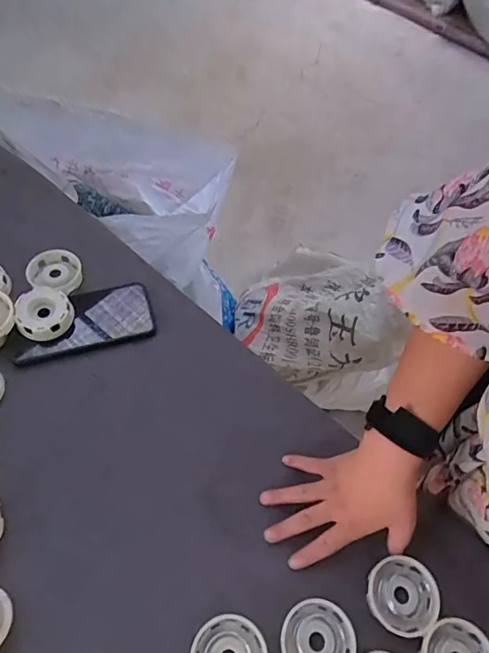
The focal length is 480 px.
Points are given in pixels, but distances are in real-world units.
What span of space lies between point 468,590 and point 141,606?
30.8 centimetres

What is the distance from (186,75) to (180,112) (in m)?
0.105

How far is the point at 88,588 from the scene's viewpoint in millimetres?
410

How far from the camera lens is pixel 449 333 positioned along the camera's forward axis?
361 mm

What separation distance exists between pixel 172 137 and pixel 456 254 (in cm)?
48.3

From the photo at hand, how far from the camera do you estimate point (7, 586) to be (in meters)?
0.399

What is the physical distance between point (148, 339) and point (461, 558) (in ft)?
1.266

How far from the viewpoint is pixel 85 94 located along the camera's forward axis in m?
1.203

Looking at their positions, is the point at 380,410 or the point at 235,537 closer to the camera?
the point at 380,410

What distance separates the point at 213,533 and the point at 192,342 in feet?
0.658

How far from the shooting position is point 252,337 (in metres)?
0.902

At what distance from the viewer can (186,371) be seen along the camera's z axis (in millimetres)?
531

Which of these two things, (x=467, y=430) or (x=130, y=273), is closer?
(x=467, y=430)

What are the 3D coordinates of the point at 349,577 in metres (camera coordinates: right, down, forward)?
(0.096, 0.227, 0.433)

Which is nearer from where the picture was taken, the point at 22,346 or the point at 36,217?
the point at 22,346

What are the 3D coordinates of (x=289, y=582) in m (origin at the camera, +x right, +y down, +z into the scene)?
(0.040, 0.229, 0.428)

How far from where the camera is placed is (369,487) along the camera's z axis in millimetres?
410

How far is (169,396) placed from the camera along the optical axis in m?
0.517

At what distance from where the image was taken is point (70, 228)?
1.893 feet

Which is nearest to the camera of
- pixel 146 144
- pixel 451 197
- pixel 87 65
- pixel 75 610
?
pixel 451 197

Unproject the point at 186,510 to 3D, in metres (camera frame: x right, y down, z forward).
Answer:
(-0.055, 0.175, 0.454)

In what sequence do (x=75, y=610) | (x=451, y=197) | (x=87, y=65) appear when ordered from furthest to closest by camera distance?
(x=87, y=65)
(x=75, y=610)
(x=451, y=197)

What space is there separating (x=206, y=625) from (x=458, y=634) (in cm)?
21.8
